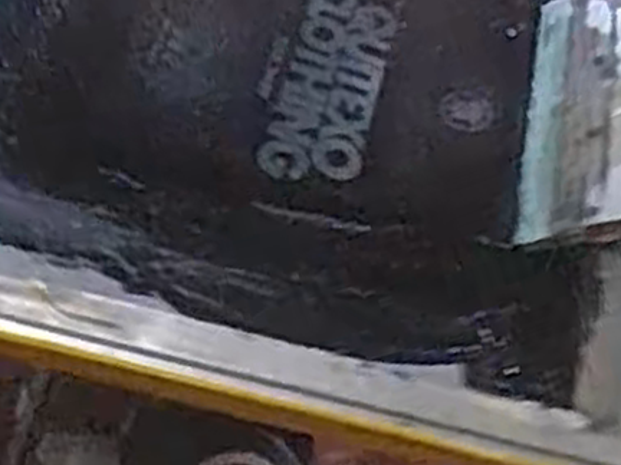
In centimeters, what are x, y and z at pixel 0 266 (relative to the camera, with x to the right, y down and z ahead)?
(-18.4, 1.9, 66.9)

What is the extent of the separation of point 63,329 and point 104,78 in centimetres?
21.7

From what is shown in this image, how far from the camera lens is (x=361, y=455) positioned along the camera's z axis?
947mm

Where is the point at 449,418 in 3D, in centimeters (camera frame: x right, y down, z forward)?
(7.7, 10.2, 62.7)

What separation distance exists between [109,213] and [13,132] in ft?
0.31

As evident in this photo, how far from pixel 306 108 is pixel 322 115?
12mm

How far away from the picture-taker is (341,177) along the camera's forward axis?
0.76 m

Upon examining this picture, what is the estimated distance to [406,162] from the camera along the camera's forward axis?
767mm

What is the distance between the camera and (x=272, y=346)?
0.63 m

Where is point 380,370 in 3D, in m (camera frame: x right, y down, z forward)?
(0.040, 0.078, 0.641)

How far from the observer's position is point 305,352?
2.078 ft

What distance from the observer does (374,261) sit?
71.8 cm

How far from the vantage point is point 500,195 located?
74.6 centimetres

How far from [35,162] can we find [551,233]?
0.33m

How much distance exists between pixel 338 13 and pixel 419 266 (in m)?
0.22

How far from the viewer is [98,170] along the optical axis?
0.72 m

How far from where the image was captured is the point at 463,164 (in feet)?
2.51
